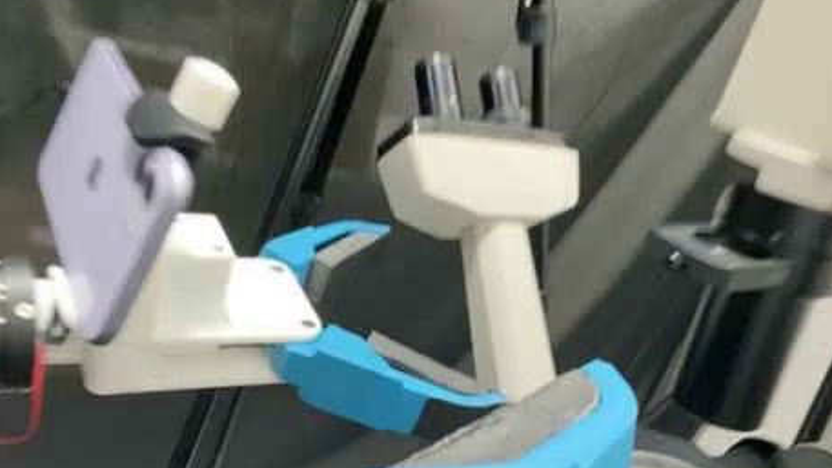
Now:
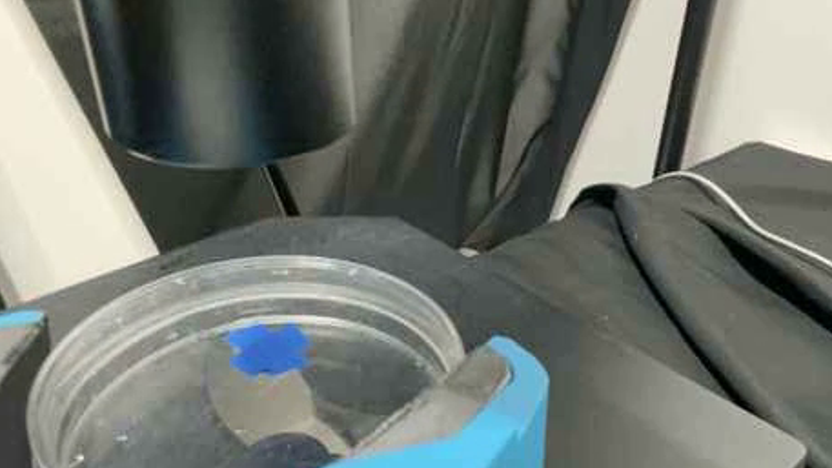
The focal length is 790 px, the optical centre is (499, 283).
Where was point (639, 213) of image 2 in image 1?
out of view
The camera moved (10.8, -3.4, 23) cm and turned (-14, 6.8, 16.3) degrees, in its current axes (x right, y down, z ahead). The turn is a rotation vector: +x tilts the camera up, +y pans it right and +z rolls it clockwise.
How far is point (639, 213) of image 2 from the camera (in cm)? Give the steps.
Match in image 1: out of view, so can't triangulate
Depth by eye ≈ 77.2 cm
